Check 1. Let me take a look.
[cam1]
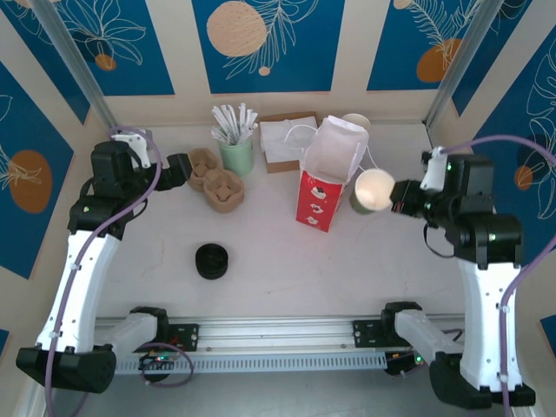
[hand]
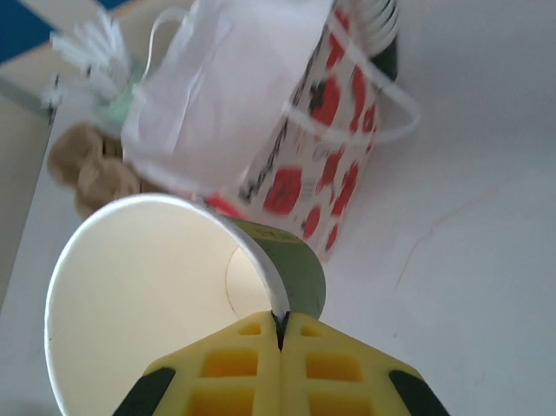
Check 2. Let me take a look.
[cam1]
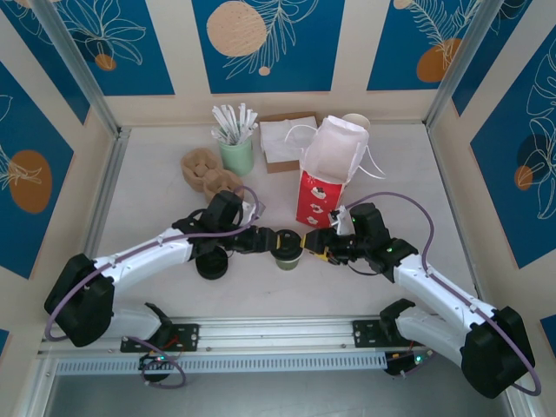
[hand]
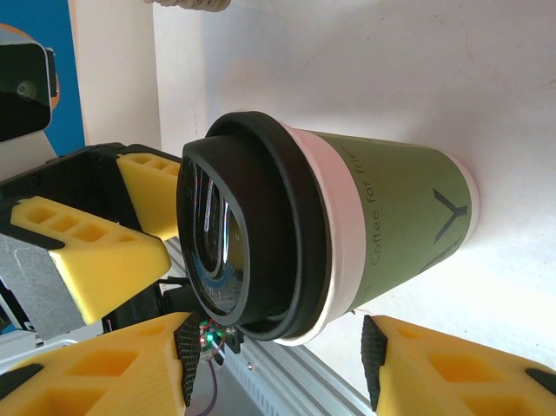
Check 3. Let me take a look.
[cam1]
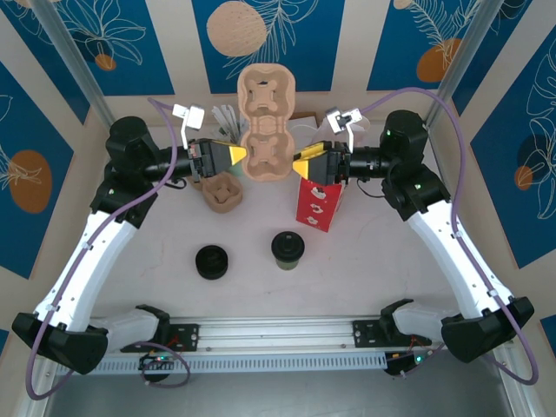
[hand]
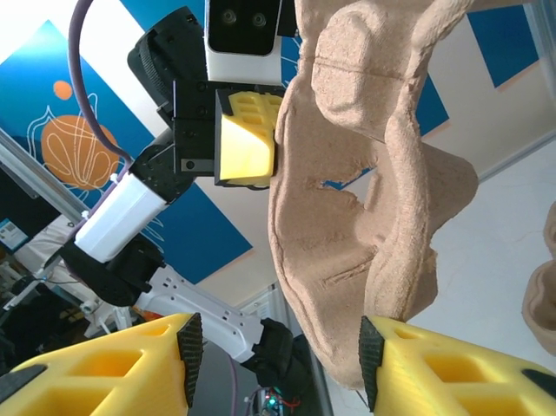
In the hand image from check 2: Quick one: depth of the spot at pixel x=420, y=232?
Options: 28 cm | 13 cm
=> 13 cm
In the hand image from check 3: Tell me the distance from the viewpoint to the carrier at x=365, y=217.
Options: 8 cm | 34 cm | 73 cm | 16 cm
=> 16 cm
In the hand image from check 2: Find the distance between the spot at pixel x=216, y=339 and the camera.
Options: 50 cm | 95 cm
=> 50 cm
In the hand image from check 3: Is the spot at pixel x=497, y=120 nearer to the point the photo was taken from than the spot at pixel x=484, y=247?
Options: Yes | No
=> No
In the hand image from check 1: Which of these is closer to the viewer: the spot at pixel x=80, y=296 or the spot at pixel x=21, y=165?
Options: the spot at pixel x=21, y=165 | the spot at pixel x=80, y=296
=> the spot at pixel x=80, y=296
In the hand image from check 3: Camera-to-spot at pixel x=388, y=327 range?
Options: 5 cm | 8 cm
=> 8 cm
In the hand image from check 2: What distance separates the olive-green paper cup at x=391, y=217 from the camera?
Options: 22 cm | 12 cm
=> 12 cm
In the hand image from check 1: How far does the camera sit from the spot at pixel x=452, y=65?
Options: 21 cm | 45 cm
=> 45 cm
